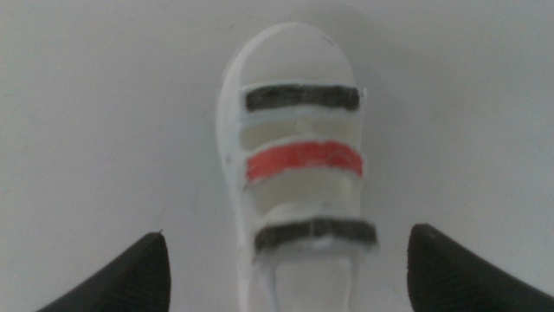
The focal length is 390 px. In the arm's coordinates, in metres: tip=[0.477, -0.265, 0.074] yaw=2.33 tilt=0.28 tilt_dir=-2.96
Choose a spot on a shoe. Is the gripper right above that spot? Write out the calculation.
Shoe: pixel (299, 165)
Going straight down, the gripper lands at: (285, 236)
Gap right in the image ≈ 0.007 m
Gap up in the image ≈ 0.022 m
Image right, in the arm's axes = (cos(yaw), sin(yaw)) = (cos(2.33), sin(2.33)) = (-0.688, 0.725)
Image up, in the arm's axes = (-sin(yaw), cos(yaw)) = (-0.725, -0.688)
Move = gap right × image right + gap up × image up = 0.007 × (-0.688, 0.725) + 0.022 × (-0.725, -0.688) = (-0.021, -0.010) m
Target = tip + move = (0.477, -0.265) + (-0.021, -0.010) = (0.456, -0.275) m
Length of the move = √((-0.021)² + (-0.010)²) = 0.023 m
Lined up (within 0.02 m)? 0.023 ≥ 0.02, so no
